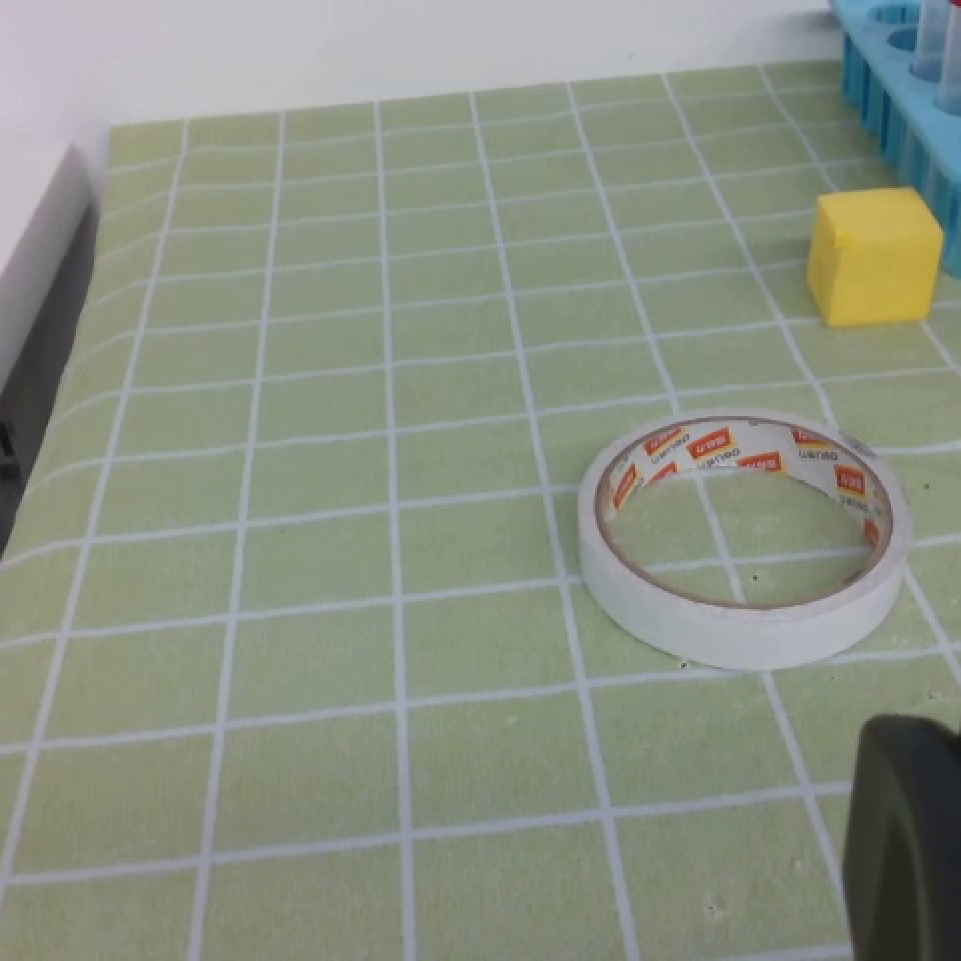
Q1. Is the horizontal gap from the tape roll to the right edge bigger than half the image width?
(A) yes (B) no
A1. B

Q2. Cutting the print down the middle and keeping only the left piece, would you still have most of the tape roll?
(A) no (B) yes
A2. A

